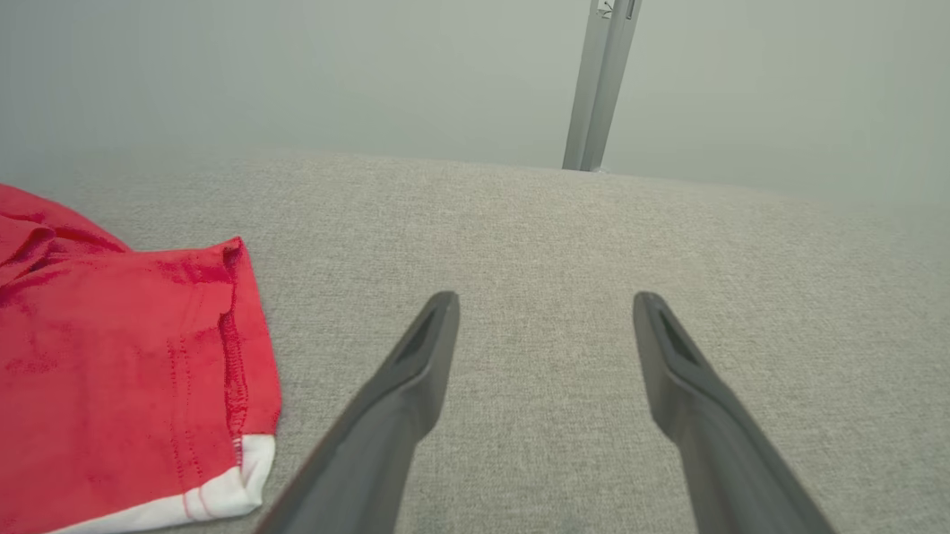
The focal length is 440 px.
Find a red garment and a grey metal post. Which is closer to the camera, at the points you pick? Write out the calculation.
Red garment: pixel (74, 358), depth ~ 16.2 cm
Grey metal post: pixel (600, 71), depth ~ 63.9 cm
Comparison: 16.2 < 63.9
Answer: red garment
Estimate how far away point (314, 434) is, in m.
0.16
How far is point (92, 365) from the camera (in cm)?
15.8
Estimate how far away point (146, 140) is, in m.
0.62
